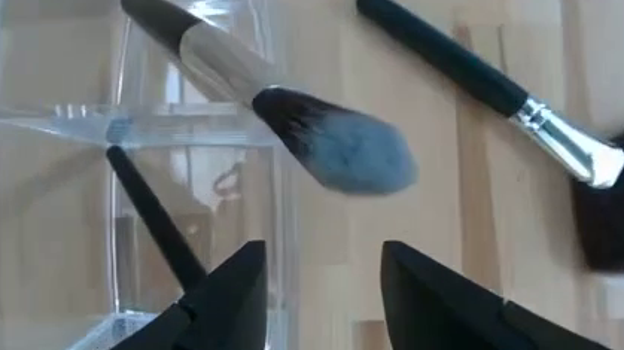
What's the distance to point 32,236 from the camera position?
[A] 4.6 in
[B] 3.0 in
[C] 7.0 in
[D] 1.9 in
C
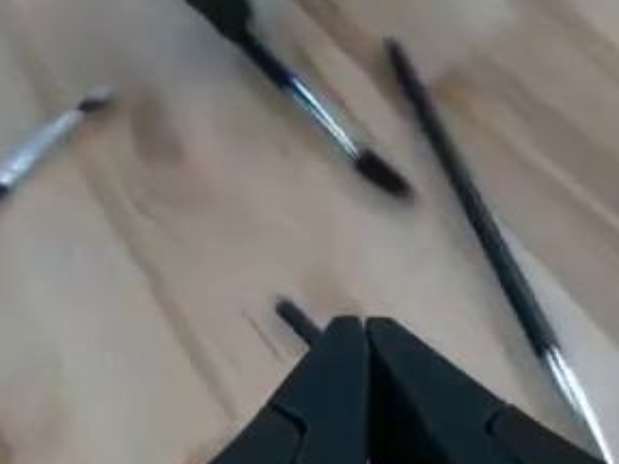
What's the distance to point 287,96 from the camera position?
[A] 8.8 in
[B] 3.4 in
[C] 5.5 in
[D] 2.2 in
A
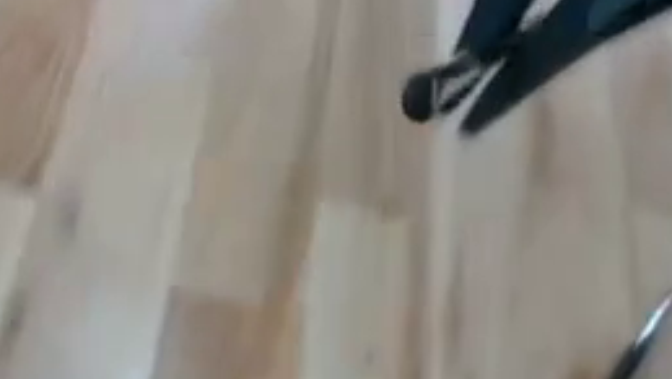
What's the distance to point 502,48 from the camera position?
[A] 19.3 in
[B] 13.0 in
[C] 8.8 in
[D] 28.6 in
C
